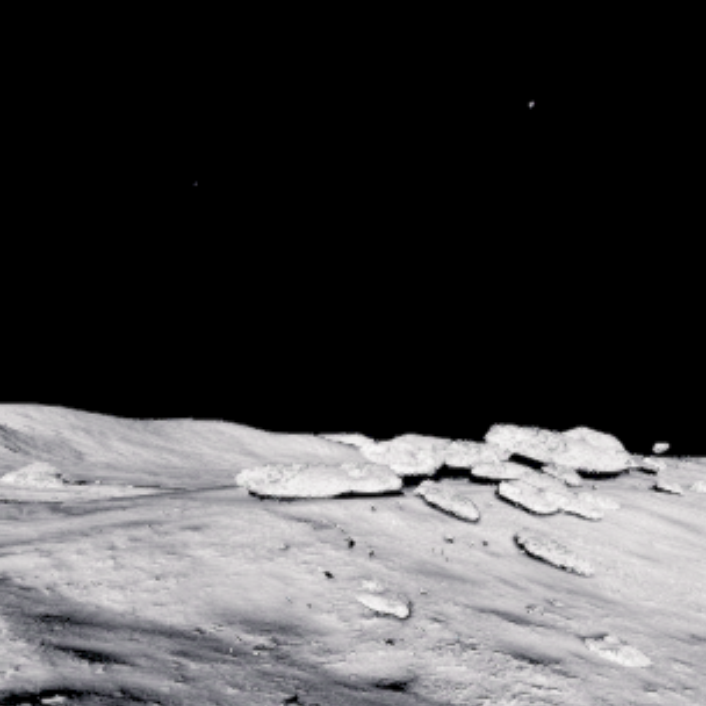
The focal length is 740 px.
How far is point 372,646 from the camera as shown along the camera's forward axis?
259 inches

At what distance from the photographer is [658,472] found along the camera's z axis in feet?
62.4

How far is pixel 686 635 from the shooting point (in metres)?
8.37

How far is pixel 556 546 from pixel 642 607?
1.18 metres

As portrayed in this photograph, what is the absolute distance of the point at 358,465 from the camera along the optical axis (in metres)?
12.9

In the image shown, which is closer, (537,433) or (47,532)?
(47,532)

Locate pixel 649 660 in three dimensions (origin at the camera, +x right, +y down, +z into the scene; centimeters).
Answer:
(262, 276, 712)

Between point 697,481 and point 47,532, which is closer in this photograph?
point 47,532

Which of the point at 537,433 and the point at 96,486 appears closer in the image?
the point at 537,433

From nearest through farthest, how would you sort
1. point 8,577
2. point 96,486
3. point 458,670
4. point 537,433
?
point 458,670 → point 8,577 → point 537,433 → point 96,486

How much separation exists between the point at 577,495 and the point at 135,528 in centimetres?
706

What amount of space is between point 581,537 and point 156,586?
646 cm

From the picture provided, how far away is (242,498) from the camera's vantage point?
13.0m

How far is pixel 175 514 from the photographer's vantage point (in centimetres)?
1082

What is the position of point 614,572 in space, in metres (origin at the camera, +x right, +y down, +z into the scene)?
(3.34, 2.86, 10.20)

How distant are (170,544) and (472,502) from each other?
4.61 meters

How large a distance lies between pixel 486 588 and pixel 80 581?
4403 mm

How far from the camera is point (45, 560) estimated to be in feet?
27.2

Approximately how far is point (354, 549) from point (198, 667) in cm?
376

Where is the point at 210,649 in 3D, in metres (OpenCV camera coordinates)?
(-1.21, 2.45, 6.22)

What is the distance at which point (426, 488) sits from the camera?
458 inches

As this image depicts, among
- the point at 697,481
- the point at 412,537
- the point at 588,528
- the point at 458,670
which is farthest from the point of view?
the point at 697,481

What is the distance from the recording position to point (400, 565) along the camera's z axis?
28.9 ft
